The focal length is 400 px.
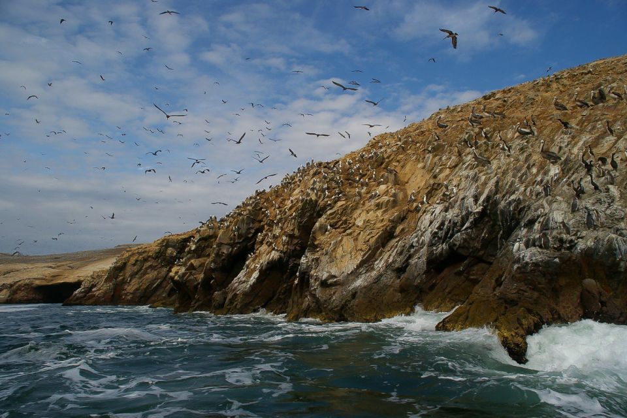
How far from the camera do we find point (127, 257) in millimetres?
46031

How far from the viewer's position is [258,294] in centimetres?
2739

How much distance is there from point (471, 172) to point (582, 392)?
12.9 metres

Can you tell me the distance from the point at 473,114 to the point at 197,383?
18.5 meters

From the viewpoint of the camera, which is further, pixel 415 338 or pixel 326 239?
pixel 326 239

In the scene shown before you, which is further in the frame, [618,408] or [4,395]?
[4,395]

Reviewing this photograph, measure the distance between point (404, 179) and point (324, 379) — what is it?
18.0 m

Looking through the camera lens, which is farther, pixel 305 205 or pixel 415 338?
pixel 305 205

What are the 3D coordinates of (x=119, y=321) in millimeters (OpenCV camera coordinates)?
(-12961, 7472, 26969)

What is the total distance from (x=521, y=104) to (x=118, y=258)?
1695 inches

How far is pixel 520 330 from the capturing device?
1187 cm

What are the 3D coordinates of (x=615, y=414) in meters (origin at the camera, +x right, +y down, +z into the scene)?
(5.67, 3.86, 7.59)

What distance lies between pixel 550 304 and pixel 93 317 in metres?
29.3

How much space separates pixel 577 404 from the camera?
8.07 m

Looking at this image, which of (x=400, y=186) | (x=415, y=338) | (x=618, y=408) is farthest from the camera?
(x=400, y=186)

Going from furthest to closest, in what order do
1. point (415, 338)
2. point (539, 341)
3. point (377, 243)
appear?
point (377, 243) → point (415, 338) → point (539, 341)

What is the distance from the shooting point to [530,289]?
14.0 m

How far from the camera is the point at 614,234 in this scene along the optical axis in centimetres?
1326

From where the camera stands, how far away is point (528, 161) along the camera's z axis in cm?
1792

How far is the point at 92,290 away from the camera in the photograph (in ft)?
151

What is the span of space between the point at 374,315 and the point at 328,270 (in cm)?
381

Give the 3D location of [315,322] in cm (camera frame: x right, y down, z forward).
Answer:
(9, 591, 2108)

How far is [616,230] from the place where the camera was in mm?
13281
